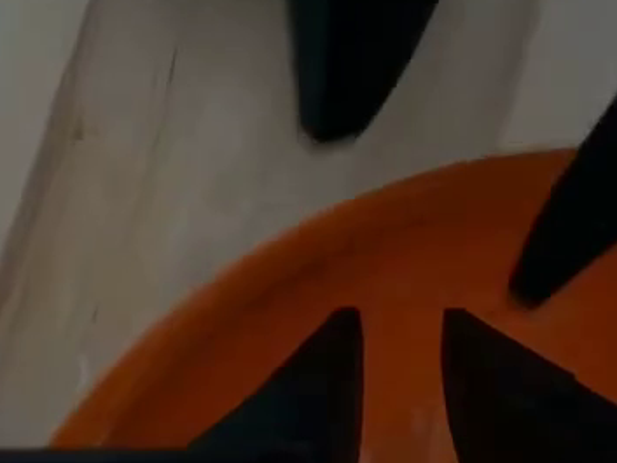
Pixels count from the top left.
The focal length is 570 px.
viewer distance to the surface at <416, 69> = 19.1 centimetres
farther one between the surface at <315, 25> and the surface at <2, 140> = the surface at <2, 140>
the surface at <172, 96> camera range = 19.1 centimetres
the surface at <245, 187> z distance from camera = 18.9 centimetres
the surface at <228, 177> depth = 18.9 centimetres
3D dist the surface at <450, 81> to the surface at <315, 25> = 11.4 centimetres
